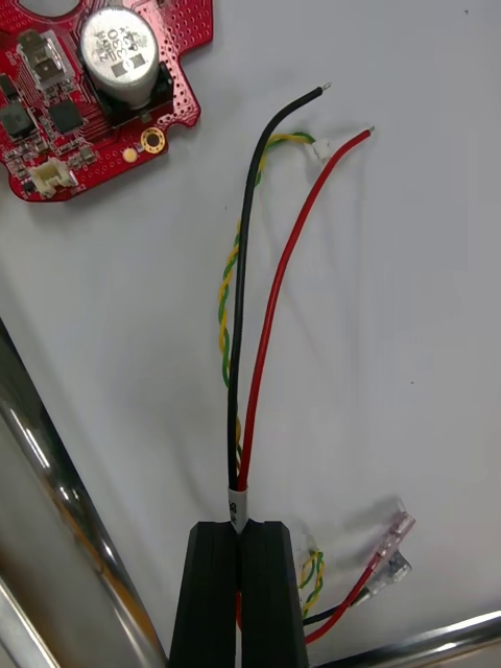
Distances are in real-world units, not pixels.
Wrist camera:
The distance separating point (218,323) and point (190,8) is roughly eight centimetres.
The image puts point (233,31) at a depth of ten centimetres.
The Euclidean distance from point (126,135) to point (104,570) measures fourteen centimetres.
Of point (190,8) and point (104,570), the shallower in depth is point (190,8).
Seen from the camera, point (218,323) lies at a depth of twelve centimetres.
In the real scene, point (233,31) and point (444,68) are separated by six centimetres, point to point.
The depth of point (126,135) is ten centimetres.
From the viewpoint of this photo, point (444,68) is eleven centimetres away.
